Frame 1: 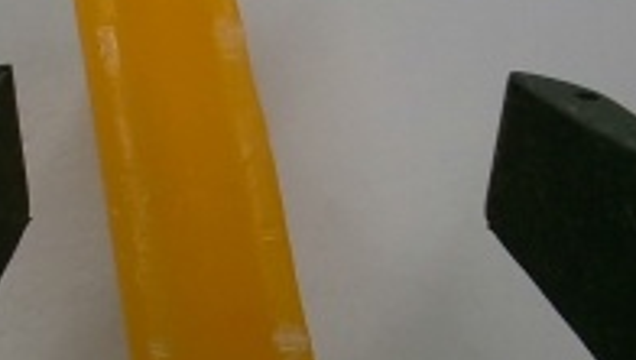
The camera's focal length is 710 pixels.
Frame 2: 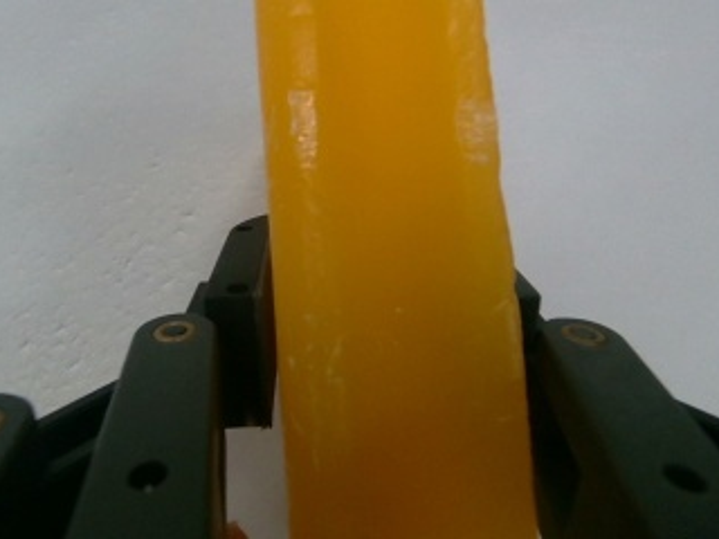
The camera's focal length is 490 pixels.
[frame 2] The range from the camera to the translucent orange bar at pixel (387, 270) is seven centimetres.
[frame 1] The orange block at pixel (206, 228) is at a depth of eleven centimetres.
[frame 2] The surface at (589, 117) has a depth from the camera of fourteen centimetres.
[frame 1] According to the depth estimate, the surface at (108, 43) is eleven centimetres from the camera.
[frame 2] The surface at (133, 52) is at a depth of twelve centimetres.
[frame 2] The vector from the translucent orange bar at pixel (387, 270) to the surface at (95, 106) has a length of ten centimetres.
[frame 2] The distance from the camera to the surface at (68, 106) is twelve centimetres.
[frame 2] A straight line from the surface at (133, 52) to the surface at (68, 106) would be two centimetres long.
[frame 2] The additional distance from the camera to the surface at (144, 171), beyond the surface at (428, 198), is five centimetres.
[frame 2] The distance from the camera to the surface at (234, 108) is thirteen centimetres.
